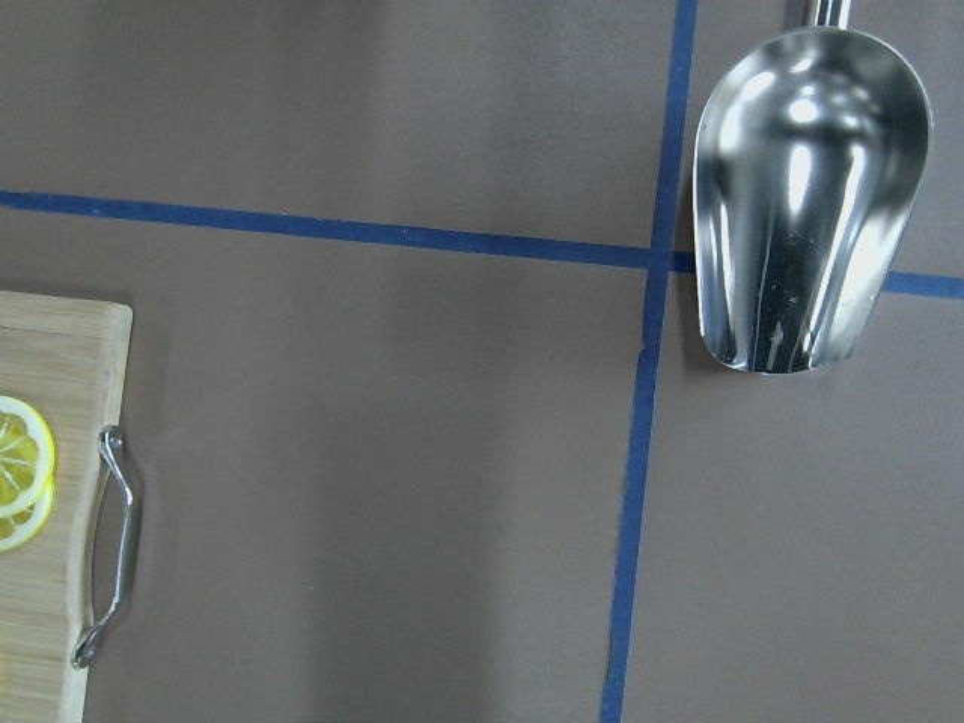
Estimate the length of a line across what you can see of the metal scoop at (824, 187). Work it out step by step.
True size ~ 9.2 cm
Edge pixels: (693, 187), (916, 187)
Apparent size = 916 - 693 = 223 px
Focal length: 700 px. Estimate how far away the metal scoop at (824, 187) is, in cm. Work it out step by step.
Distance from the camera = focal length * true size / apparent size = 700 * 9.2 / 223 = 28.9 cm
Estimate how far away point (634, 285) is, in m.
0.34
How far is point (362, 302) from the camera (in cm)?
34.7
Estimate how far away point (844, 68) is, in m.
0.29
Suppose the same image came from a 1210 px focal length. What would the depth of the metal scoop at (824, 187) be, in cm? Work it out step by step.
Distance from the camera = focal length * true size / apparent size = 1210 * 9.2 / 223 = 49.9 cm
